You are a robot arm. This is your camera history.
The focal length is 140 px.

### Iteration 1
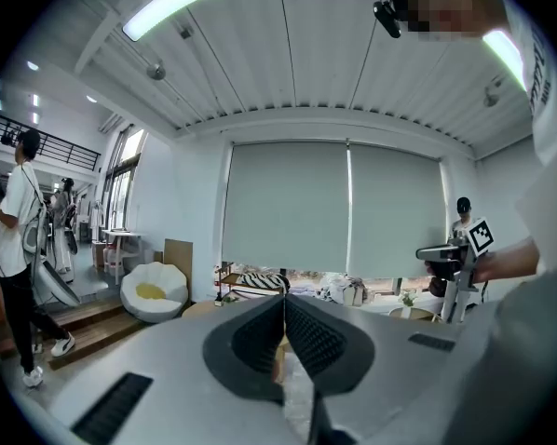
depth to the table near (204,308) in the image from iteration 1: 1.14 metres

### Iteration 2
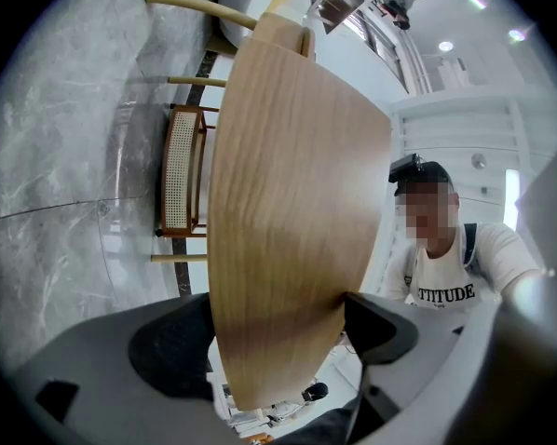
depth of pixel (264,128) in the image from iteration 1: 1.80 metres
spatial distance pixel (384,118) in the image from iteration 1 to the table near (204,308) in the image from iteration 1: 3.12 metres
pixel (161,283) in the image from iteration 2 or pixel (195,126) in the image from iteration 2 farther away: Pixel (161,283) in the image from iteration 2
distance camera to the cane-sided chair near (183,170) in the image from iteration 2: 0.61 metres
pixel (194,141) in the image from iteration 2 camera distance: 0.60 metres
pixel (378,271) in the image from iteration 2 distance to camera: 2.02 metres
